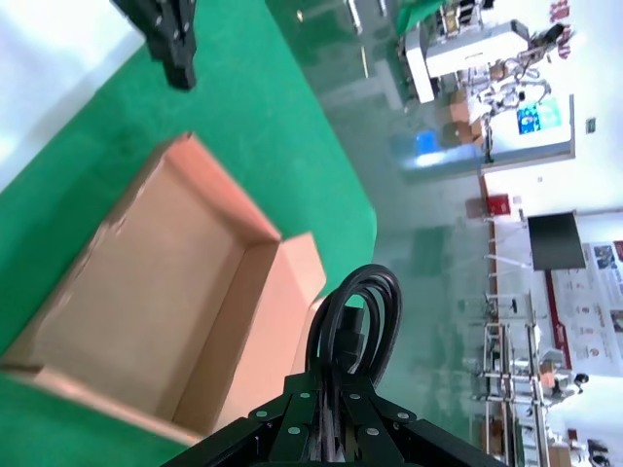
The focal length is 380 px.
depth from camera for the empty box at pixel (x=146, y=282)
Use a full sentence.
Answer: The empty box at pixel (x=146, y=282) appears at a camera distance of 38 centimetres.
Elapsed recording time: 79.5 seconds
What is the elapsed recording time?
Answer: 79.5 seconds
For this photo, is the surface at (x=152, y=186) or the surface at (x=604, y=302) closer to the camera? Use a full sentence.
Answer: The nearer to the camera, of the surface at (x=152, y=186) and the surface at (x=604, y=302), is the surface at (x=152, y=186).
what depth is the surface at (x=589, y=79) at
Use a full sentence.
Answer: Seen from the camera, the surface at (x=589, y=79) lies at a depth of 541 centimetres.
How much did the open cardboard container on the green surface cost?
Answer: The photo can't tell us what it cost.
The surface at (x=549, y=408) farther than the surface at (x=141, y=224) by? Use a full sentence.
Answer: With the surface at (x=141, y=224) set to zero depth, the surface at (x=549, y=408) sits at 395 centimetres.
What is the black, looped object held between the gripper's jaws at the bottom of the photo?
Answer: A coiled cable
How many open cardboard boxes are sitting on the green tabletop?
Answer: There is one open cardboard box on the green tabletop.
